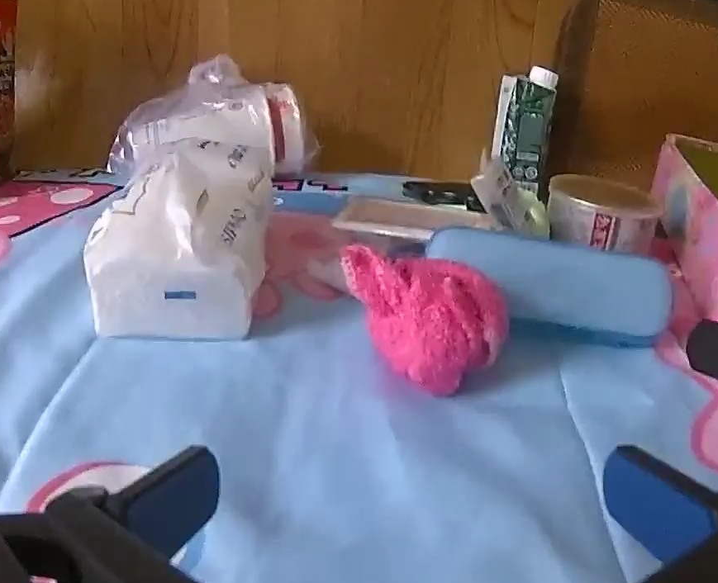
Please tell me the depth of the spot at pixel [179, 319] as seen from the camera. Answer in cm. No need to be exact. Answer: about 30cm
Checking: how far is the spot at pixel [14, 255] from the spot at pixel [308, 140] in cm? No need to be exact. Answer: about 27cm
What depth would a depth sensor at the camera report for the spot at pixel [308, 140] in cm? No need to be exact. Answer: about 54cm
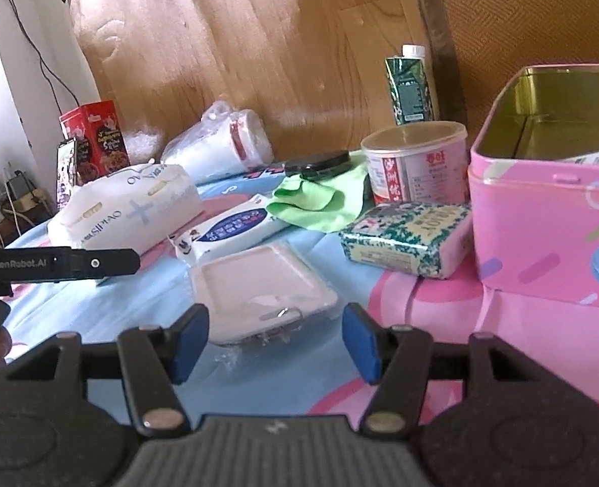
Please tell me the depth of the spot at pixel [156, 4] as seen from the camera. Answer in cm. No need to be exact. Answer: about 54cm
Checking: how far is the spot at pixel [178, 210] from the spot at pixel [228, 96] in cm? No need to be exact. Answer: about 30cm
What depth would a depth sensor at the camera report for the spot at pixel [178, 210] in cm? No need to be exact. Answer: about 38cm
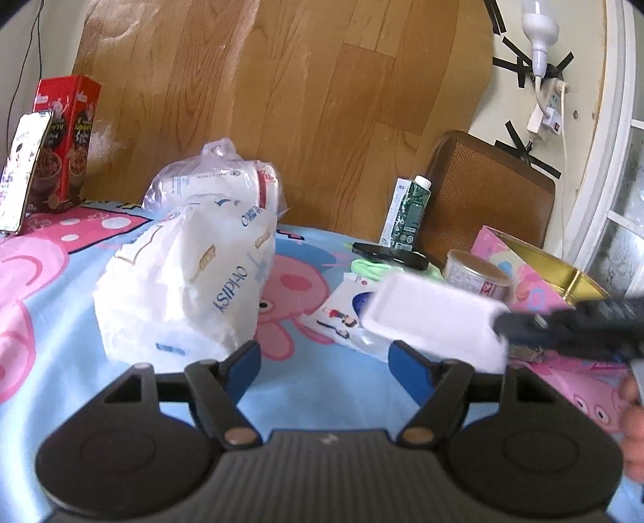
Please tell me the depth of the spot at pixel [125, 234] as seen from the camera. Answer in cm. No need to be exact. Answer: about 28cm
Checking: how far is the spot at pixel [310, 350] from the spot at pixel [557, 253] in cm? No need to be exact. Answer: about 75cm
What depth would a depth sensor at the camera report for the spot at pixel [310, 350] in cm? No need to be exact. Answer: about 20cm
